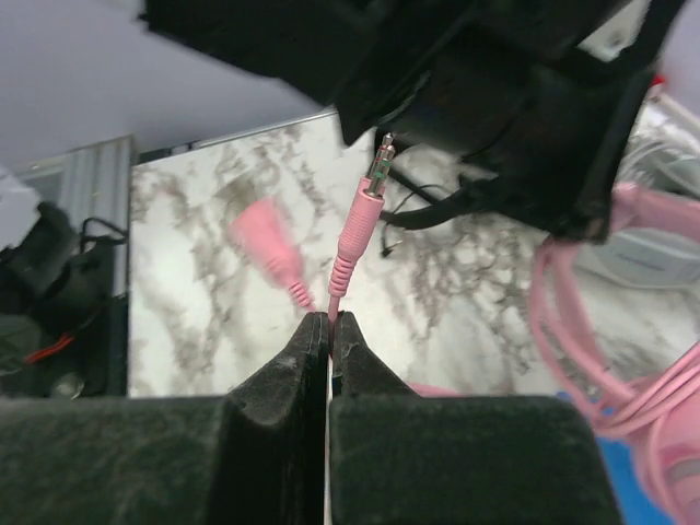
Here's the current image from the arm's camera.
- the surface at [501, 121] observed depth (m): 0.174
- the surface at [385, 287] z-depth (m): 0.445
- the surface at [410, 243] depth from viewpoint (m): 0.475
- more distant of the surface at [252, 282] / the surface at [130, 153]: surface at [130, 153]
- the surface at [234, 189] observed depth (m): 0.547
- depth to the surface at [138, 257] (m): 0.497
